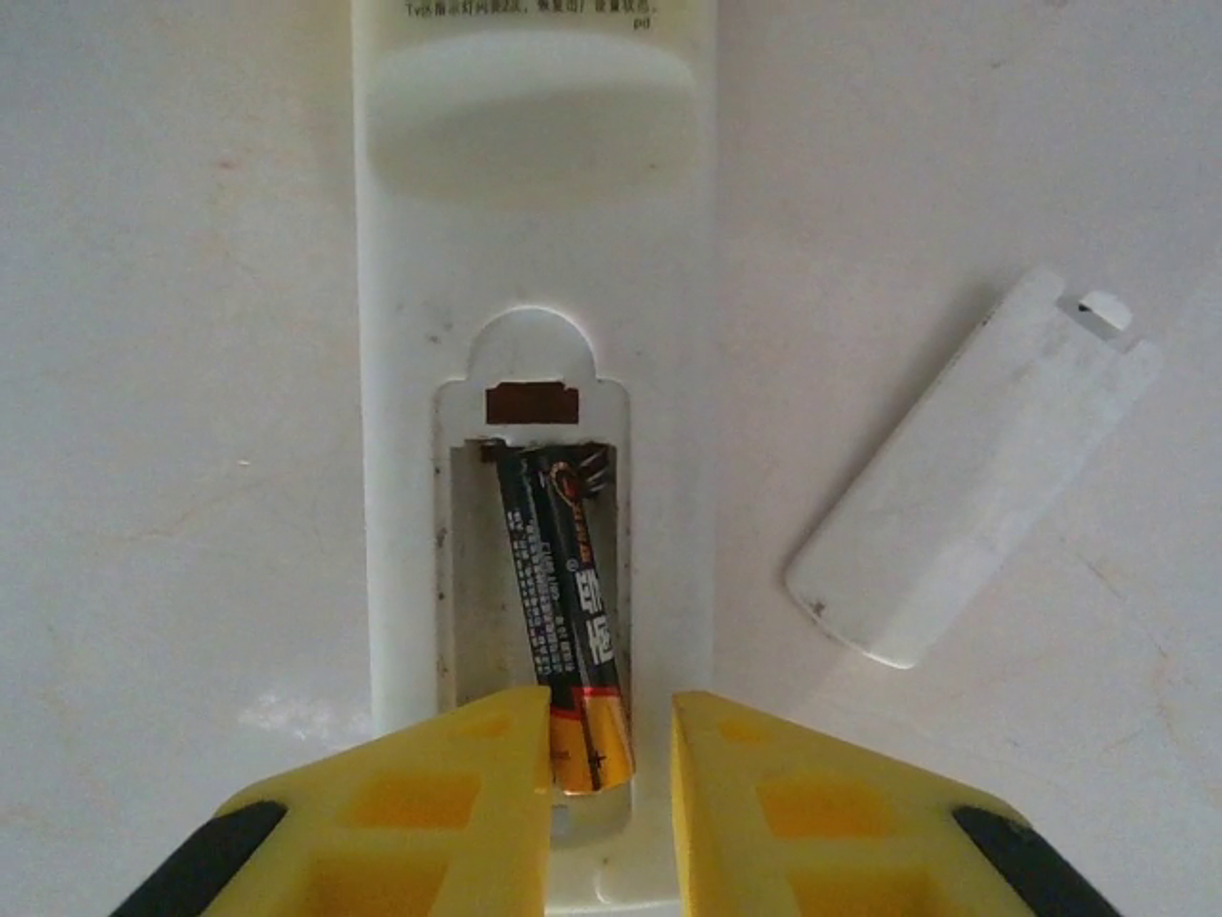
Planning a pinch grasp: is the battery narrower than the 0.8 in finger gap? Yep.
